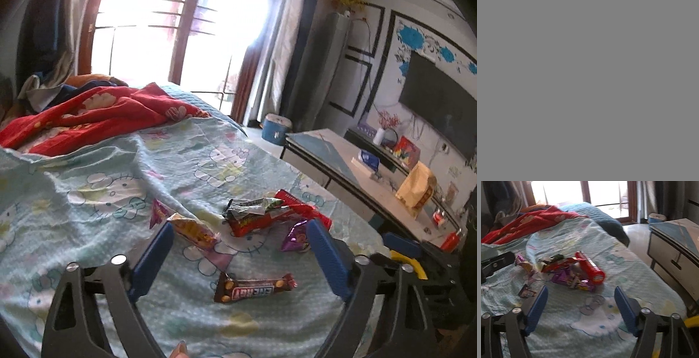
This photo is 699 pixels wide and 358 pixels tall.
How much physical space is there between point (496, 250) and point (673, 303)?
0.621 metres

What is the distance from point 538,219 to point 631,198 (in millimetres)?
1764

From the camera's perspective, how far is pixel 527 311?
0.236 feet

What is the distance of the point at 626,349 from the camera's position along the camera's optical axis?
128 mm

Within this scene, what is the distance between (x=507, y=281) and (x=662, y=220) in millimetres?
1811

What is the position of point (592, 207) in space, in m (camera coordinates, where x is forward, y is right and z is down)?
(1.024, 0.030, -0.618)

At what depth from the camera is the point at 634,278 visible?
22.3 cm

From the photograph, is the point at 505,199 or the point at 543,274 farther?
the point at 505,199

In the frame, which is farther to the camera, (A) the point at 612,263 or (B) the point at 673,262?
(B) the point at 673,262

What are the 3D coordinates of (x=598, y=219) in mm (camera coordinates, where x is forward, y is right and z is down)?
(749, 62, -347)

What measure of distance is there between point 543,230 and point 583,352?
486 millimetres

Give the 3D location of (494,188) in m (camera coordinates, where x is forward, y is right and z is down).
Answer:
(0.680, -1.039, -0.862)

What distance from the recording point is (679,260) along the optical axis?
57.5cm

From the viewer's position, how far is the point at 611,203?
165.0 centimetres

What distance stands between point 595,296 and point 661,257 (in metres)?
0.768

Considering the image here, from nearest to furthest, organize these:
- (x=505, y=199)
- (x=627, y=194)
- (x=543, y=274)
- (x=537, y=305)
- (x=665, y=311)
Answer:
(x=537, y=305) < (x=665, y=311) < (x=543, y=274) < (x=505, y=199) < (x=627, y=194)

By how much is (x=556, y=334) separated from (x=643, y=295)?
0.535 feet

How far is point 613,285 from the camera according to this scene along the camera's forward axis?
220mm

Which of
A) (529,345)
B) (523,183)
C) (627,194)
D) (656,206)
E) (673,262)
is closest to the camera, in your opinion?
(529,345)

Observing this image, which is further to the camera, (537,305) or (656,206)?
(656,206)

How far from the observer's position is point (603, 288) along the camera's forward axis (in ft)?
0.711

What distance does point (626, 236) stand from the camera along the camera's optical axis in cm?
76.9

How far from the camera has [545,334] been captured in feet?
0.501
